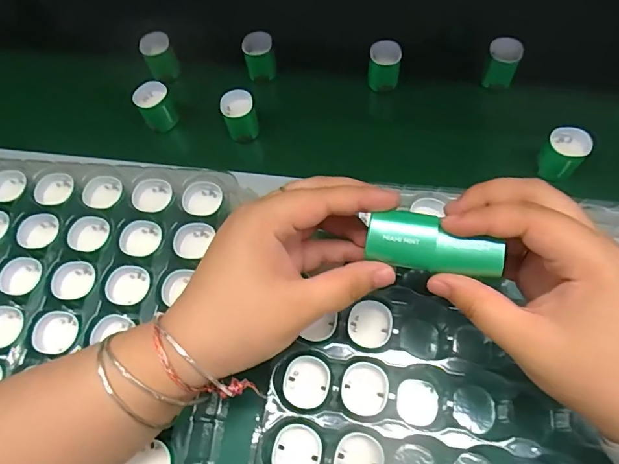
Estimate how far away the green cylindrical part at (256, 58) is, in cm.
42.8
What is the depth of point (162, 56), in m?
0.417
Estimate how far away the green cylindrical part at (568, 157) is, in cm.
35.7
